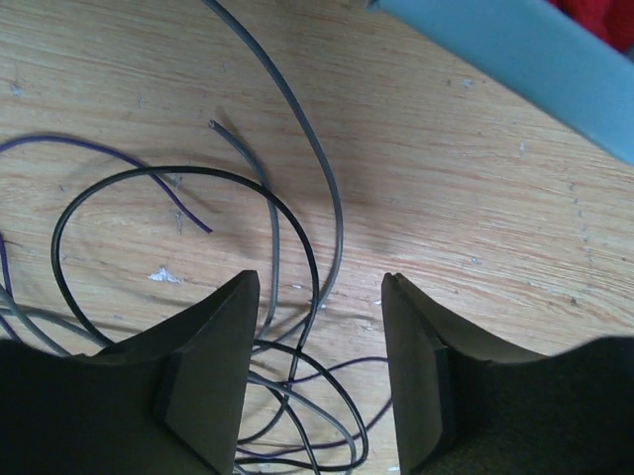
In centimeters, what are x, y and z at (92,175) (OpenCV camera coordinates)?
(-8.4, -2.2, 14.3)

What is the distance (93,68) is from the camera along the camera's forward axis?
5.01 inches

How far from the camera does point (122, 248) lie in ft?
0.514

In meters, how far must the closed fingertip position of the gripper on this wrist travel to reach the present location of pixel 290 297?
0.022

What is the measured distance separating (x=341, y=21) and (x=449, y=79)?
41mm

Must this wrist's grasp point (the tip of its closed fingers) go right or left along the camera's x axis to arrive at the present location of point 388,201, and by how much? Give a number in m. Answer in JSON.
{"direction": "right", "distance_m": 0.034}

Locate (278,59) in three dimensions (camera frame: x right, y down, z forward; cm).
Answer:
(-1.2, -5.8, 12.7)

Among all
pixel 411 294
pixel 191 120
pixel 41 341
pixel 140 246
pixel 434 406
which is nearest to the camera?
pixel 434 406

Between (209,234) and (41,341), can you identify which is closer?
(209,234)

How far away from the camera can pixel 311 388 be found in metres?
0.192

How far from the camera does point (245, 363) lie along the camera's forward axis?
0.401ft

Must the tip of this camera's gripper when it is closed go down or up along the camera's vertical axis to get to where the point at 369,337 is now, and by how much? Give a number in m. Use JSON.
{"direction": "down", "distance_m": 0.030}

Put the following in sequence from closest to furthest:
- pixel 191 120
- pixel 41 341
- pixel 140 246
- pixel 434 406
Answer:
pixel 434 406
pixel 191 120
pixel 140 246
pixel 41 341

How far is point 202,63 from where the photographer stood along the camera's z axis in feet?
0.418

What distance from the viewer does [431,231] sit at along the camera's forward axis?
155 mm

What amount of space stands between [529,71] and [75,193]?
0.153 m

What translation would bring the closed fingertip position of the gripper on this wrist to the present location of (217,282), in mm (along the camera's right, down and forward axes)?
(-36, 3, 15)

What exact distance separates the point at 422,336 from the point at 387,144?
77 millimetres

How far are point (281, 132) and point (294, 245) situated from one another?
0.150ft

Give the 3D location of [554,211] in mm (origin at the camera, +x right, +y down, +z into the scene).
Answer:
(95, -9, 152)

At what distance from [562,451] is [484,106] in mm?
120

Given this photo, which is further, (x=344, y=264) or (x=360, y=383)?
(x=360, y=383)

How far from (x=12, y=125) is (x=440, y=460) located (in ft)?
0.552

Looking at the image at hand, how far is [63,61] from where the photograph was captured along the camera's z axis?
0.126 metres

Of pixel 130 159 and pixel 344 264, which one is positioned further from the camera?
pixel 344 264

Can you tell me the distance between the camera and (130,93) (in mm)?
131

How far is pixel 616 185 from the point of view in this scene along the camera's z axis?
148mm
